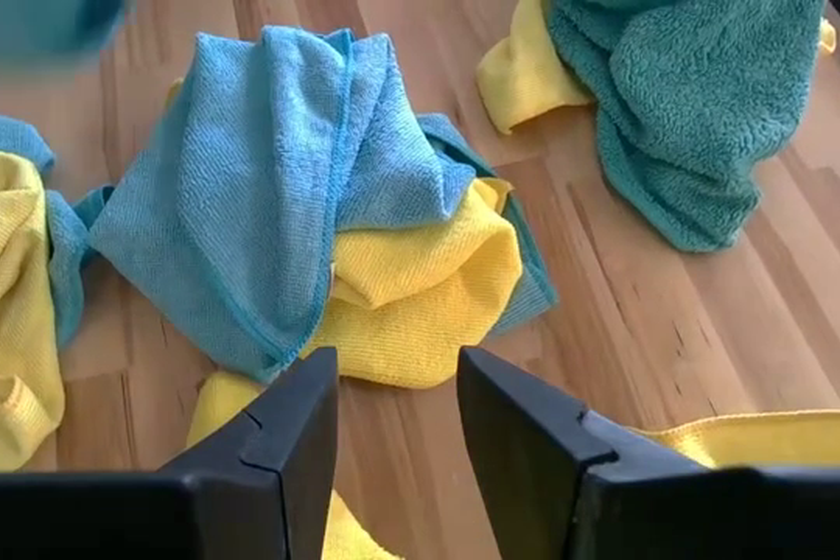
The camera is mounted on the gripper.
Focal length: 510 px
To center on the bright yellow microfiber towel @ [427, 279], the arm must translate right.
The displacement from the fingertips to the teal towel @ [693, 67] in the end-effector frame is 0.176 meters right, 0.069 meters up and 0.208 meters forward.
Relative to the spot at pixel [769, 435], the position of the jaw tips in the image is higher.
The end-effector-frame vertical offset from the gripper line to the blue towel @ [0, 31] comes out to 0.097 meters up.
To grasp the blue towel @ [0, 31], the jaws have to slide left.
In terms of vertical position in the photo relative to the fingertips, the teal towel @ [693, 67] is further up.
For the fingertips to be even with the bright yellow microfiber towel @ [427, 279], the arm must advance 0.122 meters.
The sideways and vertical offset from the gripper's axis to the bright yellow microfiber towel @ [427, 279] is 0.020 meters right and 0.025 meters down.
